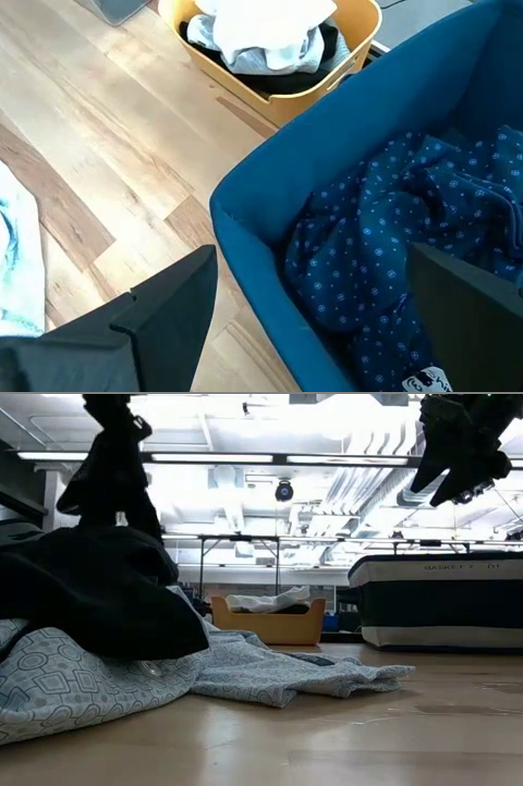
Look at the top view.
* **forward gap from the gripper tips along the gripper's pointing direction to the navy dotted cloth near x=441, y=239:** 11.4 centimeters.
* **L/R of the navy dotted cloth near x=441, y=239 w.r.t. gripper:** Right.
